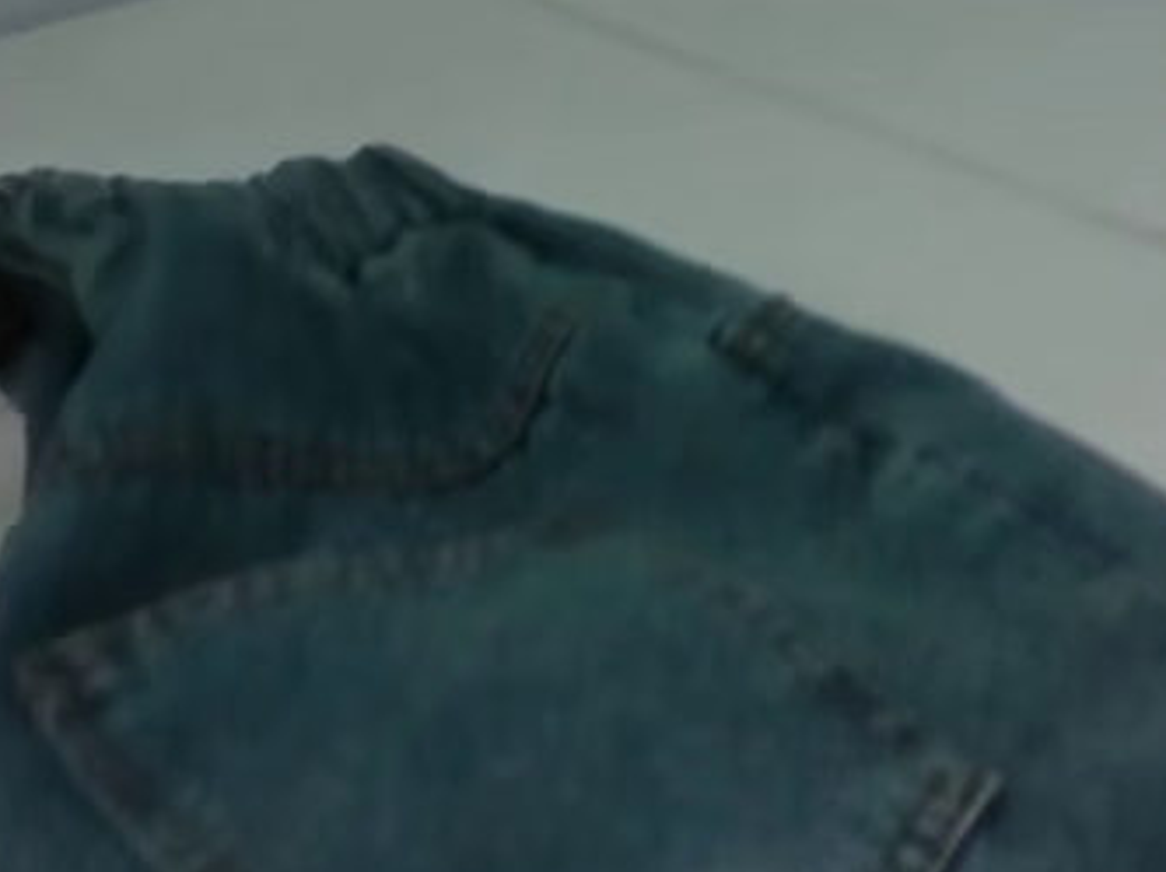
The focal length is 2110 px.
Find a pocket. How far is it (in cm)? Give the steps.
Location: (498, 754)
Opposite edges: (57, 752), (947, 752)
Span in pixels = 947 - 57 = 890 px
Real span ≈ 15.7 cm
Depth = focal length * real span / span in pixels = 2110 * 15.7 / 890 = 37.2 cm
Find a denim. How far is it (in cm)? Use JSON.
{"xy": [498, 597], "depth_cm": 41.1}
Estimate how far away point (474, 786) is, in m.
0.362
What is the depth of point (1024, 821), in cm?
34.2
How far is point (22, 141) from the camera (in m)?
0.694
